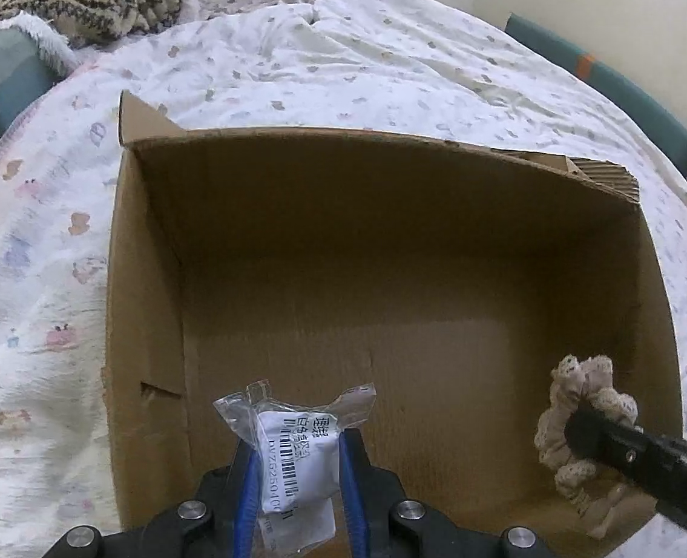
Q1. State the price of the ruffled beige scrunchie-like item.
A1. Can't tell from the photo

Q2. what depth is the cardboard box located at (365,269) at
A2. 22.6 centimeters

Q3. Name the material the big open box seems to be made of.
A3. Brown corrugated cardboard

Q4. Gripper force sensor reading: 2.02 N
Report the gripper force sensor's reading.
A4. The gripper force sensor reads 2.02 N.

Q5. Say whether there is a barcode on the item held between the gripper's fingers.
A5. Yes, a barcode is printed on its white label.

